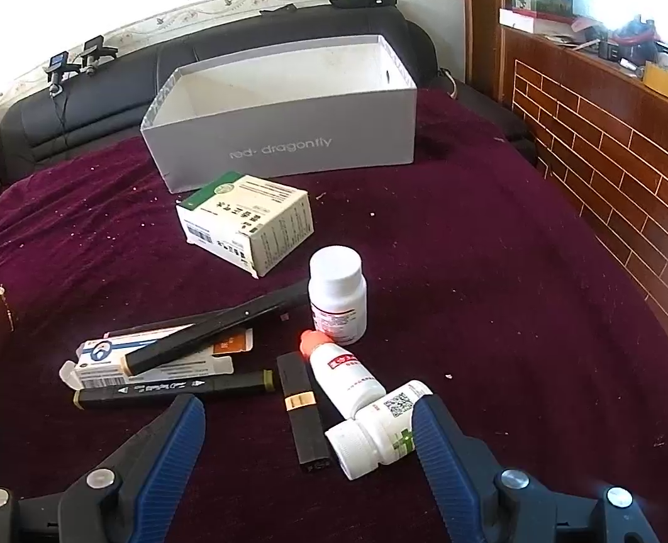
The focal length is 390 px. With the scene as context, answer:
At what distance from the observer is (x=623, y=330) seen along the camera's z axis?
0.232 m

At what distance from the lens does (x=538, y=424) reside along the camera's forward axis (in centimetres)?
19.5

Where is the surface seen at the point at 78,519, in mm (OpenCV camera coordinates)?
(-48, 47, 51)

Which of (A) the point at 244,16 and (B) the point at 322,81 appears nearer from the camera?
(B) the point at 322,81

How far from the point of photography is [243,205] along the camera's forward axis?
31.1 cm

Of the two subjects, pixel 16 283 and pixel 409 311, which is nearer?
pixel 409 311

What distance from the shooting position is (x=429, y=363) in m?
0.236

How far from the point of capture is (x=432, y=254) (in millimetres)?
311

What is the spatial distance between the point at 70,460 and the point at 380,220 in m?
0.318

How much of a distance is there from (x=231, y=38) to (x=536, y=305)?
55.23 inches

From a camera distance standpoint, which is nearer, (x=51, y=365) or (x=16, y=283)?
(x=51, y=365)

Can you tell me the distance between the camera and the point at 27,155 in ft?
3.893

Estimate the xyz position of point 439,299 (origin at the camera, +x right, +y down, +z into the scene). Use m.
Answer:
(0.077, 0.020, 0.274)

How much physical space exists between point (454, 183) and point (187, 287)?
0.280m

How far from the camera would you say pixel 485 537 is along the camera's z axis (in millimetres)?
58

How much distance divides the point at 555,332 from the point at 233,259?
25.7cm

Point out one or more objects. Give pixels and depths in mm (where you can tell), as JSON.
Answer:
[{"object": "black padded headboard", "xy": [87, 106], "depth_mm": 1170}, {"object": "toppled white pill bottle", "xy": [377, 433], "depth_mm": 174}, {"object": "grey shoebox", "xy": [289, 137], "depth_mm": 380}, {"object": "black lipstick tube", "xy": [304, 414], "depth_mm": 200}, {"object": "orange-capped bottle", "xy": [345, 370], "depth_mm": 207}, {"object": "brown brick-patterned ledge", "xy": [641, 194]}]

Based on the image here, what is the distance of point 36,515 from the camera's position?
53 mm
